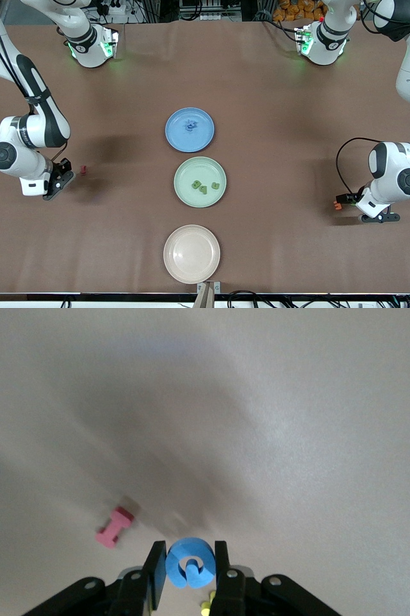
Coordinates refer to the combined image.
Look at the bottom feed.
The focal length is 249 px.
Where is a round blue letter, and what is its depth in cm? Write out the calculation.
Position in the image: (190, 563)
Endpoints: (190, 537), (190, 586)
Span in the image = 586 - 537 = 49 px
True span ≈ 2.9 cm
Distance from the camera = focal length × true span / span in the image = 249 × 2.9 / 49 = 14.7 cm
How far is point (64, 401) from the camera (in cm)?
17.0
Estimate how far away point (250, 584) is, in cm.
11.5
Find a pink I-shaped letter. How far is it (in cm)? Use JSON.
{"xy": [114, 527], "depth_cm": 18.3}
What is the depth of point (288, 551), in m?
0.190
